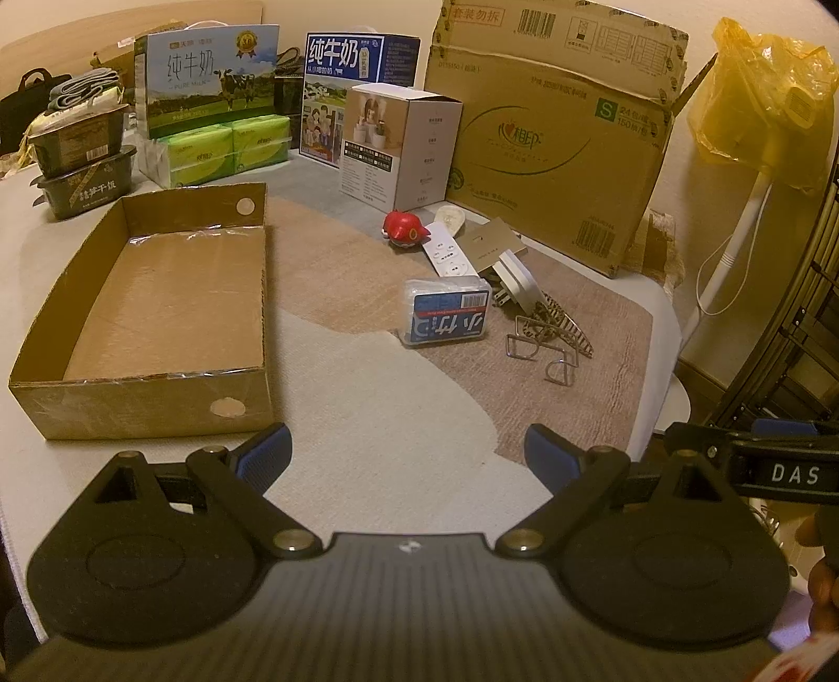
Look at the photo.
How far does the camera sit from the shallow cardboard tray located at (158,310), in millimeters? about 341 millimeters
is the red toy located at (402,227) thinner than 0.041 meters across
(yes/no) no
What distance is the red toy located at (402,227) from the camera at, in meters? about 0.476 meters
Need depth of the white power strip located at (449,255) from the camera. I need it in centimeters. about 46.4 centimeters
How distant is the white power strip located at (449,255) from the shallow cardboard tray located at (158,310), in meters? about 0.335 meters
